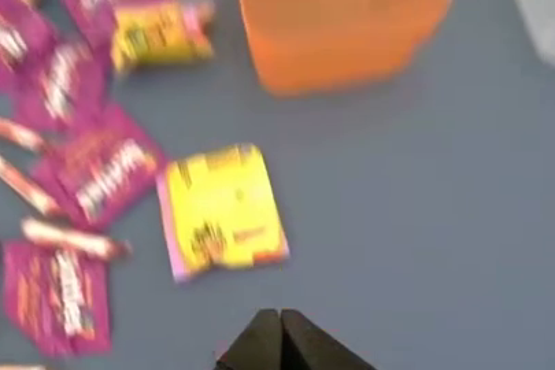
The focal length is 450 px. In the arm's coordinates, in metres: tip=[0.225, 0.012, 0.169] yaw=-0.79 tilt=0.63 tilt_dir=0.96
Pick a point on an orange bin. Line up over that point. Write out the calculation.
Orange bin: pixel (328, 43)
Where the gripper would land: (294, 350)
Error right in the picture ~ 0.026 m
Error up in the picture ~ 0.178 m
Picture right, in the arm's axes = (cos(yaw), sin(yaw)) = (cos(-0.79), sin(-0.79)) = (0.704, -0.710)
Picture up, in the arm's axes = (-sin(yaw), cos(yaw)) = (0.710, 0.704)
Move = error right * picture right + error up * picture up = 0.026 * (0.704, -0.710) + 0.178 * (0.710, 0.704) = (0.145, 0.107) m
Goal = tip + move = (0.225, 0.012) + (0.145, 0.107) = (0.370, 0.119) m
Distance to move = sqrt(0.145**2 + 0.107**2) = 0.180 m
Lined up to begin with (within 0.02 m)? 0.180 >= 0.02, so no
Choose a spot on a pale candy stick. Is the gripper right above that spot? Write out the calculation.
Pale candy stick: pixel (48, 235)
Where the gripper would land: (294, 350)
Error right in the picture ~ -0.163 m
Error up in the picture ~ 0.076 m
Picture right, in the arm's axes = (cos(yaw), sin(yaw)) = (cos(-0.79), sin(-0.79)) = (0.704, -0.710)
Picture up, in the arm's axes = (-sin(yaw), cos(yaw)) = (0.710, 0.704)
Move = error right * picture right + error up * picture up = -0.163 * (0.704, -0.710) + 0.076 * (0.710, 0.704) = (-0.061, 0.169) m
Goal = tip + move = (0.225, 0.012) + (-0.061, 0.169) = (0.164, 0.181) m
Distance to move = sqrt((-0.061)**2 + 0.169**2) = 0.180 m
Lined up (within 0.02 m)? 0.180 >= 0.02, so no
